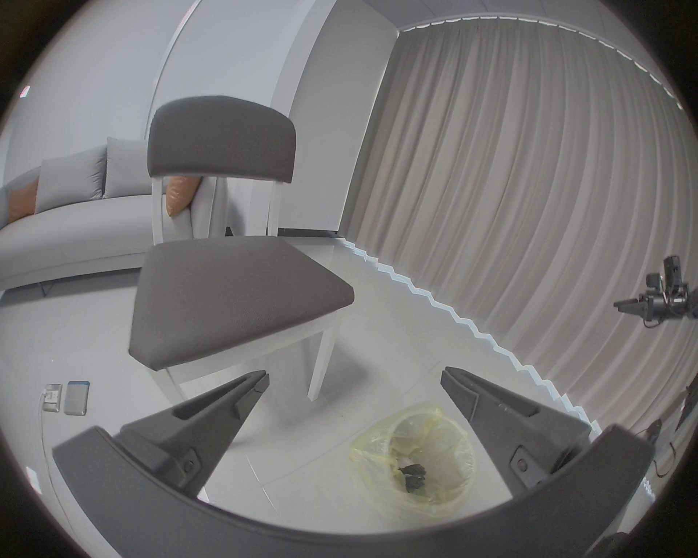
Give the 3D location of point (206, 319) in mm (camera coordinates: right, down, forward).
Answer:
(-185, 51, 206)

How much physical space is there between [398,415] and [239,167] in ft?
2.33

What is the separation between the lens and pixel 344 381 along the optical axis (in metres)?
0.66

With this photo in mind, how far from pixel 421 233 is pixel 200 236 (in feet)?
5.14

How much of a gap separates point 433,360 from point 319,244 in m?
1.56

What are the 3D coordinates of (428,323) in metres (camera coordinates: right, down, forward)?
(0.523, 0.285, 1.180)

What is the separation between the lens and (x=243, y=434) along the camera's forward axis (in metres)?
0.39

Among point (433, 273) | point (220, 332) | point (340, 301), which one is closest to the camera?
point (220, 332)

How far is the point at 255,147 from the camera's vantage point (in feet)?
1.29

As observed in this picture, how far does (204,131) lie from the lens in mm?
288

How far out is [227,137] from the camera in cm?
33.2

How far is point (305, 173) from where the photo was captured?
5.516 ft

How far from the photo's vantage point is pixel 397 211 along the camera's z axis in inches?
63.94

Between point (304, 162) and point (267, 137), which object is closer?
point (267, 137)

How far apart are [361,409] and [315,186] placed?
1.94 metres

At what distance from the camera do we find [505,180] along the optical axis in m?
0.97

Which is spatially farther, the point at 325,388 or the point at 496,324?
the point at 496,324

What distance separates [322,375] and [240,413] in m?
0.48

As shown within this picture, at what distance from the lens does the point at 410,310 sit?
1.27m

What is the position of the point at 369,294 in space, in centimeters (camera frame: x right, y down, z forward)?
(14.2, 9.7, 131.6)

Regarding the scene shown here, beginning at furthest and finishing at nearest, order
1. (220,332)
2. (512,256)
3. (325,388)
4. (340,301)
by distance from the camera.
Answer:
(512,256) → (325,388) → (340,301) → (220,332)

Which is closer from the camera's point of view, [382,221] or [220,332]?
[220,332]

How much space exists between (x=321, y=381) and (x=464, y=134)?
1.88 metres
